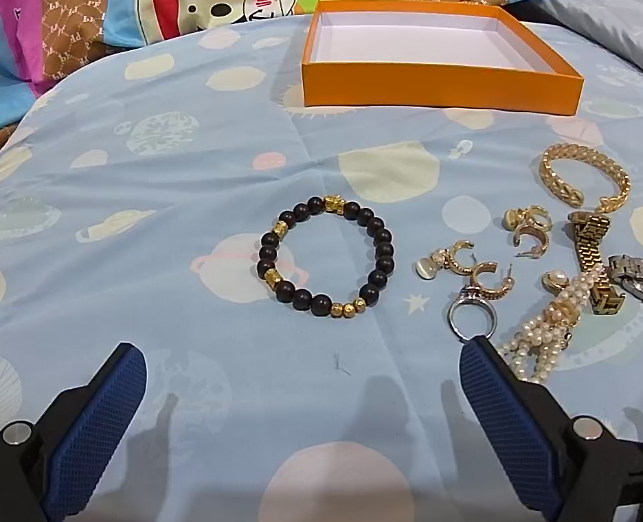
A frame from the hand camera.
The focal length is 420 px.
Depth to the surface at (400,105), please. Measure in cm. 27.2 cm from the camera.
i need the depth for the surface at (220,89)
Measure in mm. 308 mm.
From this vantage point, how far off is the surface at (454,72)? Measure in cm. Looks like 25.0 cm.
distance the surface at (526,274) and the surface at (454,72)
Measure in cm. I get 15.2 cm.
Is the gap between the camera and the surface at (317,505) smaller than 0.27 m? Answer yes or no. yes
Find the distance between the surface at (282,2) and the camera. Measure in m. Roughly 0.451 m.
